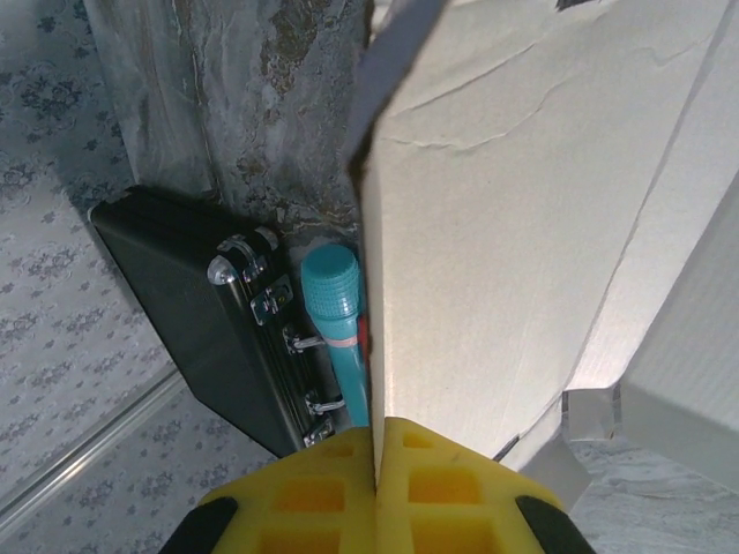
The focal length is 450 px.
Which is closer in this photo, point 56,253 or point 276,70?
point 276,70

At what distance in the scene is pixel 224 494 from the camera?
6.6cm

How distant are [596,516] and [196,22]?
0.436 metres

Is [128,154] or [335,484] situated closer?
[335,484]

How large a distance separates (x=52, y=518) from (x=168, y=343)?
0.411m

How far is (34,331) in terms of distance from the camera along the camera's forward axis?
0.526 meters

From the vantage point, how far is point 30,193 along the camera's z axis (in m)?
0.429

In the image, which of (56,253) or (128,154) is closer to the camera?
(128,154)

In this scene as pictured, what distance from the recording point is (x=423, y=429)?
0.088 metres

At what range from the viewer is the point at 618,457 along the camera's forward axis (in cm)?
27.9

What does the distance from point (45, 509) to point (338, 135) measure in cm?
76.5

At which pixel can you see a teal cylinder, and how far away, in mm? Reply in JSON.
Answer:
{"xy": [335, 302], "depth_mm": 297}

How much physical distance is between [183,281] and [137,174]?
0.168m

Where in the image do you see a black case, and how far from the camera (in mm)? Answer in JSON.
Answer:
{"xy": [196, 312], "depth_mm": 390}

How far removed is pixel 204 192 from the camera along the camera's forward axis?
0.397m

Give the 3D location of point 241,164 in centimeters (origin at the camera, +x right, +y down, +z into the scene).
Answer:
(-9.7, -8.5, 33.9)

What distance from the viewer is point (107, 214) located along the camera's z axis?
0.405m

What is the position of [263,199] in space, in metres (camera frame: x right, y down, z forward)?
(-0.083, -0.061, 0.349)

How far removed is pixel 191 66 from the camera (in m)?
0.307
